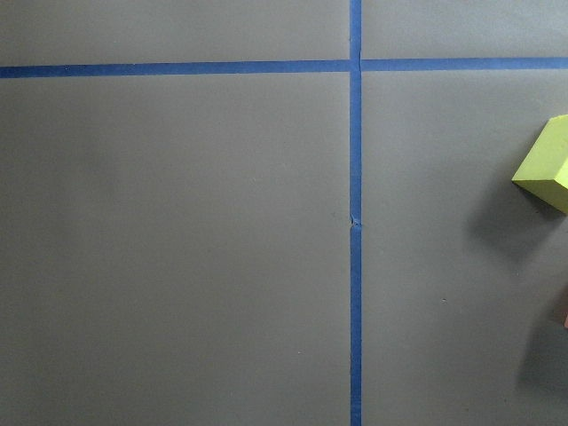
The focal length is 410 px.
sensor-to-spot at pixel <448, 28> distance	35 centimeters
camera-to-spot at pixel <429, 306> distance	36 centimeters
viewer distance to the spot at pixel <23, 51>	35 centimeters
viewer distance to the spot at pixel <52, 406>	37 centimeters
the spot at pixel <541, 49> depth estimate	35 centimeters
